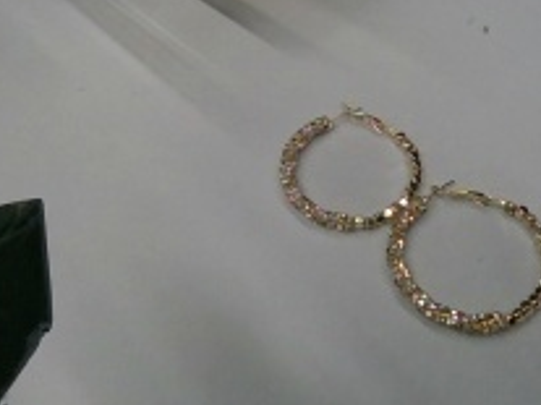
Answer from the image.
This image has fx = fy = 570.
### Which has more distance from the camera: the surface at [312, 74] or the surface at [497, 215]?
surface at [312, 74]

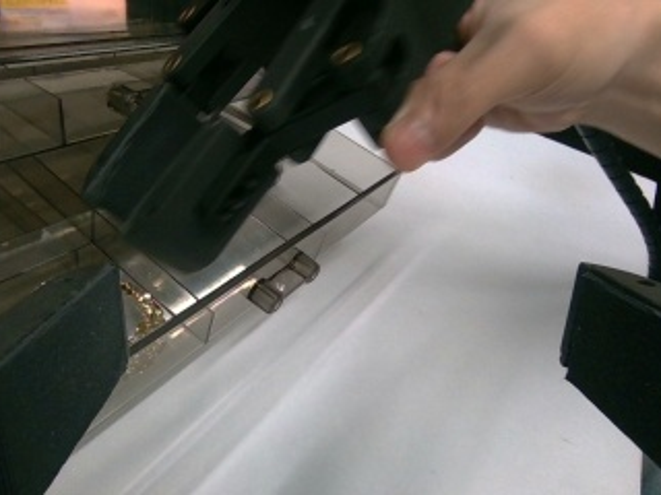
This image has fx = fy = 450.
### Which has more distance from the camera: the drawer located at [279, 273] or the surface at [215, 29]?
drawer located at [279, 273]

